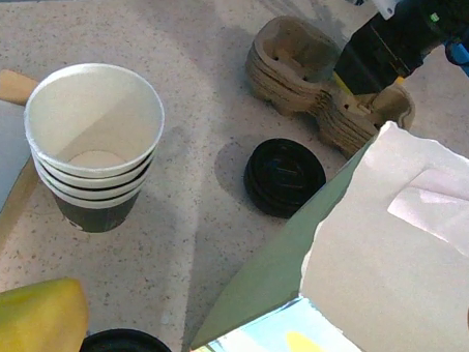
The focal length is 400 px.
> I need to line up with the lid @ (285, 173). How far sideways? No need to be exact.
1cm right
